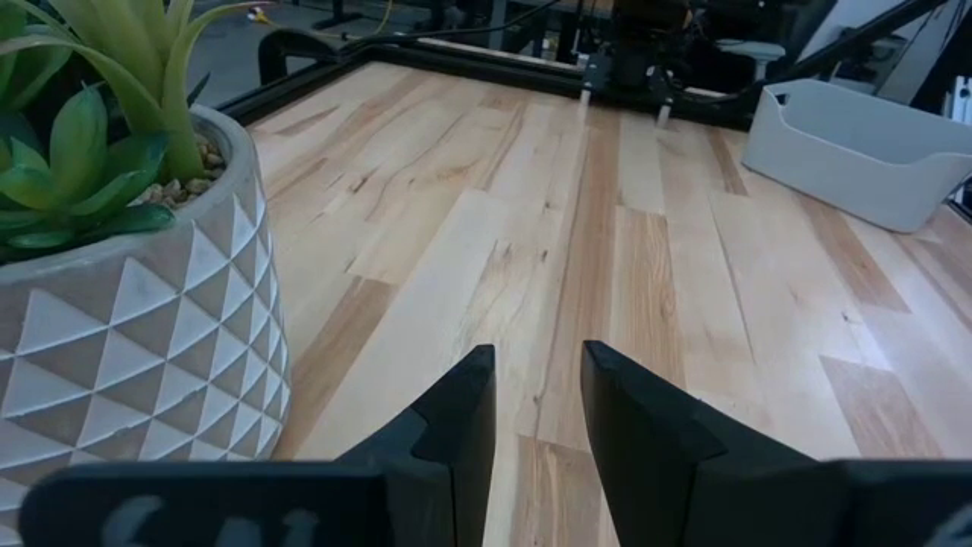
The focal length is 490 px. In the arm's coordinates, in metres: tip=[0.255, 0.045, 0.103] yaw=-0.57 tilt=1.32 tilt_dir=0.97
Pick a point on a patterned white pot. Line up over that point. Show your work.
Patterned white pot: at (146, 371)
Where the gripper would land: below the image
Gap right in the image ≈ -0.100 m
Gap up in the image ≈ 0.014 m
Image right, in the arm's axes = (cos(yaw), sin(yaw)) = (cos(-0.57), sin(-0.57)) = (0.842, -0.540)
Image up, in the arm's axes = (-sin(yaw), cos(yaw)) = (0.540, 0.842)
Move = gap right × image right + gap up × image up = -0.100 × (0.842, -0.540) + 0.014 × (0.540, 0.842) = (-0.077, 0.066) m
Target = tip + move = (0.255, 0.045) + (-0.077, 0.066) = (0.178, 0.111) m
Length of the move = √((-0.077)² + 0.066²) = 0.101 m
Lined up before moving (within 0.02 m)? 0.101 ≥ 0.02, so no
